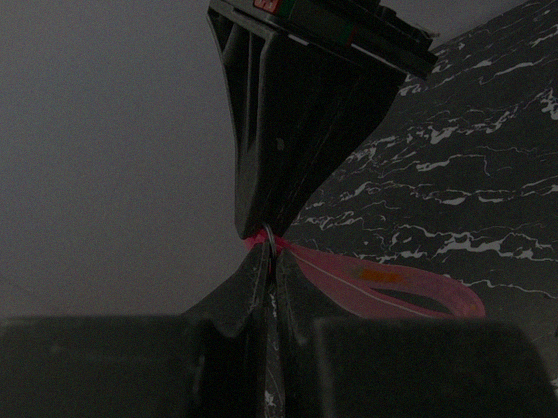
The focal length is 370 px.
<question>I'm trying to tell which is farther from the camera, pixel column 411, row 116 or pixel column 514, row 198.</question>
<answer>Pixel column 411, row 116.</answer>
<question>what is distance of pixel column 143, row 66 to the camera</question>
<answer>0.646 meters.</answer>
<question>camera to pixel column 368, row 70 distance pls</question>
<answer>0.129 meters.</answer>
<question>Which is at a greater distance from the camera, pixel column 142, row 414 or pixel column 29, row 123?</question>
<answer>Pixel column 29, row 123.</answer>
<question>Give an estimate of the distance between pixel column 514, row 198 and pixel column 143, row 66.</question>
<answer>0.605 meters.</answer>
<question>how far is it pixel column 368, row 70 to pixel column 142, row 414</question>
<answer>0.127 meters.</answer>
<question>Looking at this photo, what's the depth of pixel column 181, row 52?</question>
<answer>0.672 meters.</answer>
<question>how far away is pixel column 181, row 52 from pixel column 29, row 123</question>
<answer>0.284 meters.</answer>
